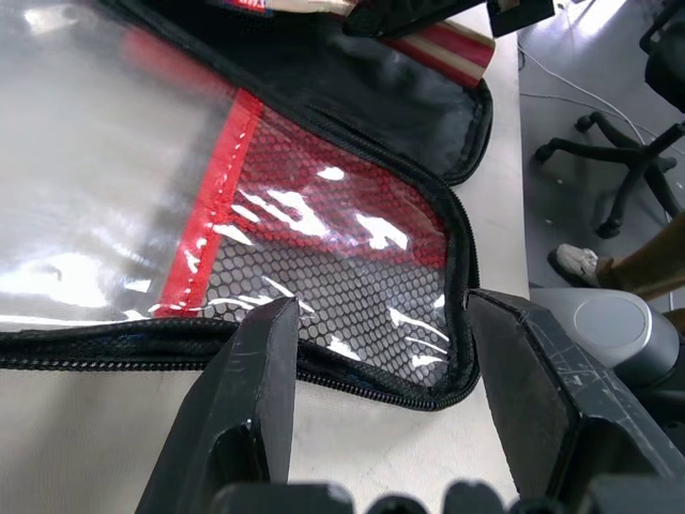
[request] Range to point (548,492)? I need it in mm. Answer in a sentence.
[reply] It's roughly 66 mm from the lens.
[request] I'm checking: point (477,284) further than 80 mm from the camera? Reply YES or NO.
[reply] YES
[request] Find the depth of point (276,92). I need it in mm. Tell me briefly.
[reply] About 197 mm from the camera.
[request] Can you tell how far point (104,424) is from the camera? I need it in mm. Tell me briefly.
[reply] Roughly 129 mm from the viewpoint.
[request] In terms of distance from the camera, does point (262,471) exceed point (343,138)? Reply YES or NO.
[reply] NO
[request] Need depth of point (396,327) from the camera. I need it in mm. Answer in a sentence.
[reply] That's 165 mm.
